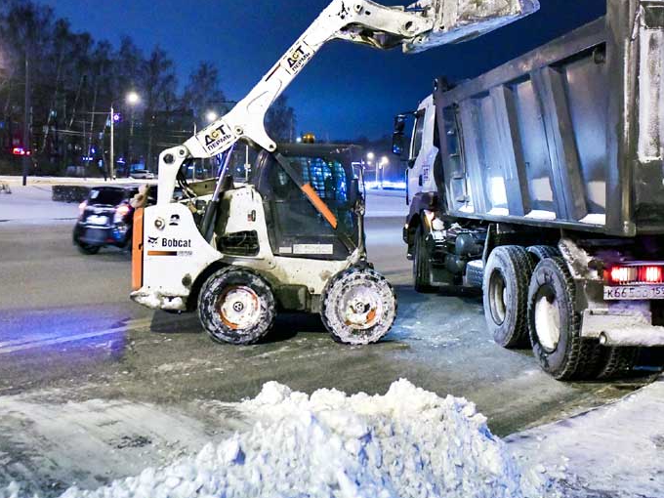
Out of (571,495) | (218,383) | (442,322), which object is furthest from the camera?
(442,322)

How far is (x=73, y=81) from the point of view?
68.3 m

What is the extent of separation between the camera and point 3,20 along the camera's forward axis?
56.4 m

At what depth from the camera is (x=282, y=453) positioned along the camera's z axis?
432 centimetres

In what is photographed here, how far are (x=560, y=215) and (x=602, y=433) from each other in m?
2.37

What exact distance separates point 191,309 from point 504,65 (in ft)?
13.6

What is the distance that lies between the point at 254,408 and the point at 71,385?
1.74 metres

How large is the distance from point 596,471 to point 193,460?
2.41 m

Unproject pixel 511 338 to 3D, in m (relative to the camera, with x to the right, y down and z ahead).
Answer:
(1.89, 0.94, 8.37)

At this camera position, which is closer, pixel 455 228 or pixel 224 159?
pixel 224 159

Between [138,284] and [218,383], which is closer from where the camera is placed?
[218,383]

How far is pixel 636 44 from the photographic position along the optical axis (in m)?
5.83

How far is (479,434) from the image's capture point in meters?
4.88

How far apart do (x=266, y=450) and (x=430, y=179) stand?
8245 millimetres

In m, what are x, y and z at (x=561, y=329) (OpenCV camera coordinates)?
(2.03, 0.71, 7.01)

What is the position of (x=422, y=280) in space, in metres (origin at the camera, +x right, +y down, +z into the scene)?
(1.38, 0.49, 12.15)

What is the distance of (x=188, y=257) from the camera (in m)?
8.25

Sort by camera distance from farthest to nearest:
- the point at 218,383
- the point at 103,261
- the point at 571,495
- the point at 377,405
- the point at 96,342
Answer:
1. the point at 103,261
2. the point at 96,342
3. the point at 218,383
4. the point at 377,405
5. the point at 571,495

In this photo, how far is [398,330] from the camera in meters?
9.15

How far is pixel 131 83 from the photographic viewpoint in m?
74.0

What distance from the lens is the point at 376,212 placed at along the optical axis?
3805 centimetres

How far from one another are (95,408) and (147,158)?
71.1m
